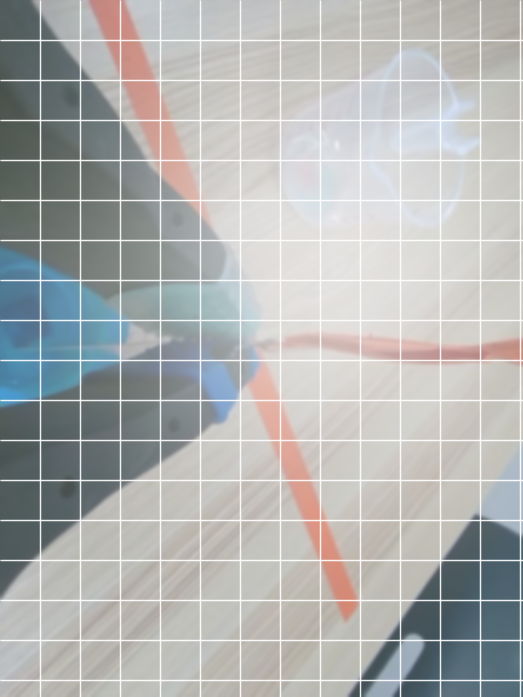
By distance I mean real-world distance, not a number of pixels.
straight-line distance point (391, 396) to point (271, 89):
0.248 m.
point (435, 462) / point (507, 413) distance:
0.153 m.
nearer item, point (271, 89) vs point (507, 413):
Point (271, 89).
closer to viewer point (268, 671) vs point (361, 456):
Point (268, 671).
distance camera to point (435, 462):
0.493 m.
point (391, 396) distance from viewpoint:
0.445 m.
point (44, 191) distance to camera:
0.075 m.
